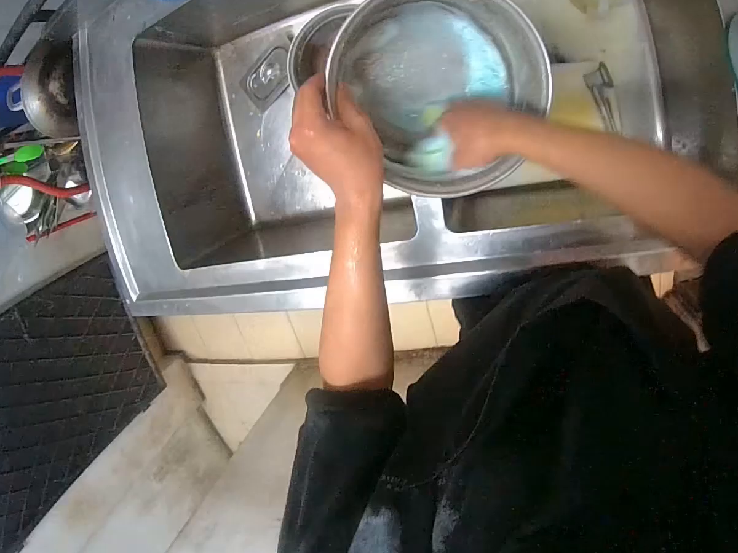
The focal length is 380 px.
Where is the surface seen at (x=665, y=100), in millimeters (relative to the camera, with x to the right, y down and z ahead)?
(619, -366, 545)

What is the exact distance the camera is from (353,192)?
344 millimetres

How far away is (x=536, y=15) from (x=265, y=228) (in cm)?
83.1

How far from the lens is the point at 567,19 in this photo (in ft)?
1.909

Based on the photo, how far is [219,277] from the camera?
2.244 ft

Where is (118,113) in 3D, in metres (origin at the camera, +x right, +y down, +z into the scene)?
(-0.535, -0.325, 0.608)

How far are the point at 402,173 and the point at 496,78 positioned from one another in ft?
0.651

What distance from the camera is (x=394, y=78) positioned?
43.6cm

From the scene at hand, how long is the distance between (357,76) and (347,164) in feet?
0.606

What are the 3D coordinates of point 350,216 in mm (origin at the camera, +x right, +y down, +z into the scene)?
(-18, -56, 355)

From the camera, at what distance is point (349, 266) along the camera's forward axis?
1.208ft

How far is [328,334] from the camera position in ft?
1.274

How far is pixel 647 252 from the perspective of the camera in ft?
1.422

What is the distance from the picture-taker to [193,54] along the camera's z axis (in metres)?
0.698

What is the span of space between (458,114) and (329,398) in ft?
1.089

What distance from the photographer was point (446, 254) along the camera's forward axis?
53.5 cm
